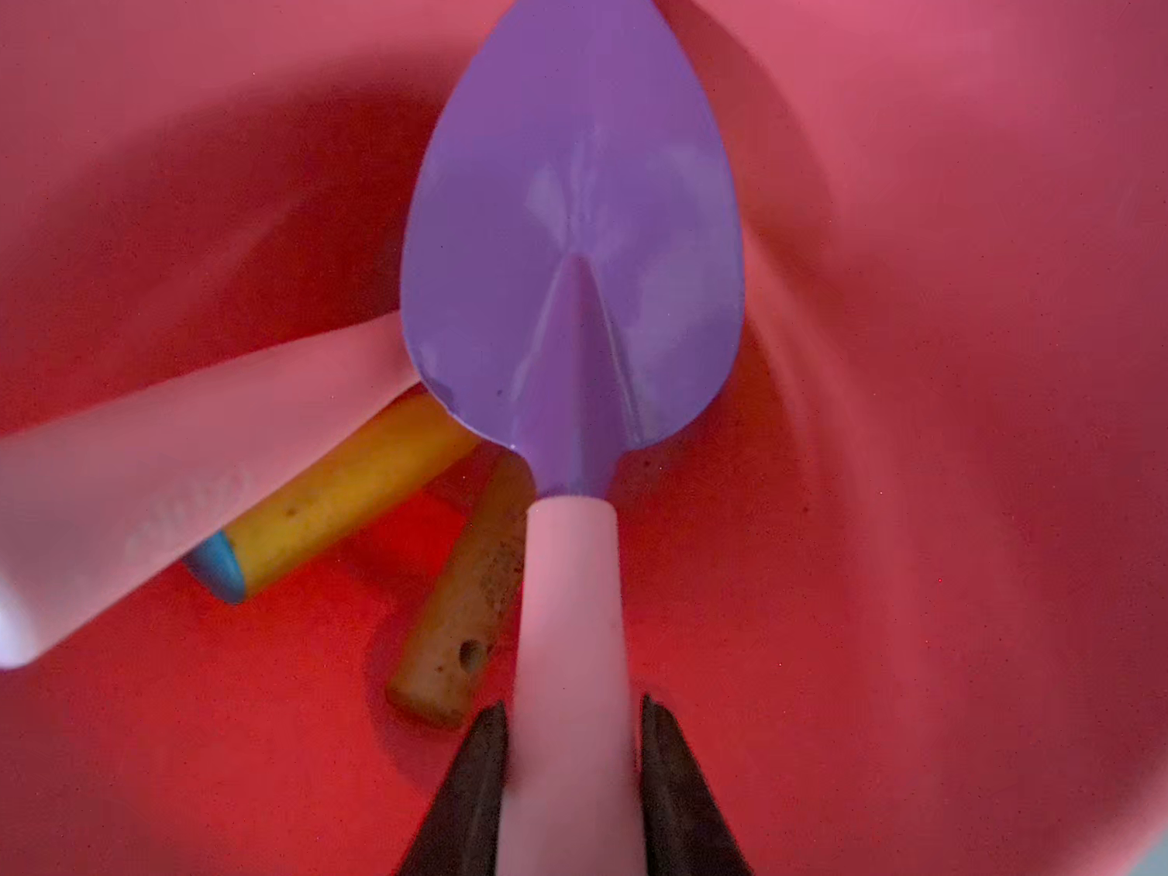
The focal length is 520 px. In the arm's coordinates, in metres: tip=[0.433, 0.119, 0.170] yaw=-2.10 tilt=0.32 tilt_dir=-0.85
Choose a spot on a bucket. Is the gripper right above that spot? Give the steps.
Bucket: pixel (1075, 286)
Where the gripper would land: (567, 731)
Gap right in the image ≈ 0.072 m
Gap up in the image ≈ 0.073 m
Image right, in the arm's axes = (cos(yaw), sin(yaw)) = (cos(-2.10), sin(-2.10)) = (-0.505, -0.863)
Image up, in the arm's axes = (-sin(yaw), cos(yaw)) = (0.863, -0.505)
Move = gap right × image right + gap up × image up = 0.072 × (-0.505, -0.863) + 0.073 × (0.863, -0.505) = (0.027, -0.099) m
Goal = tip + move = (0.433, 0.119) + (0.027, -0.099) = (0.460, 0.020) m
Distance to move = √(0.027² + (-0.099)²) = 0.103 m
Lined up (within 0.02 m)? 0.103 ≥ 0.02, so no
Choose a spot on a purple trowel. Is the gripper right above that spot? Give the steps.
Purple trowel: pixel (573, 231)
Where the gripper would land: (567, 731)
Gap right in the image ≈ 0.003 m
Gap up in the image ≈ 0.085 m
Image right, in the arm's axes = (cos(yaw), sin(yaw)) = (cos(-2.10), sin(-2.10)) = (-0.505, -0.863)
Image up, in the arm's axes = (-sin(yaw), cos(yaw)) = (0.863, -0.505)
Move = gap right × image right + gap up × image up = 0.003 × (-0.505, -0.863) + 0.085 × (0.863, -0.505) = (0.072, -0.046) m
Goal = tip + move = (0.433, 0.119) + (0.072, -0.046) = (0.505, 0.073) m
Distance to move = √(0.072² + (-0.046)²) = 0.085 m
Lined up (within 0.02 m)? 0.085 ≥ 0.02, so no
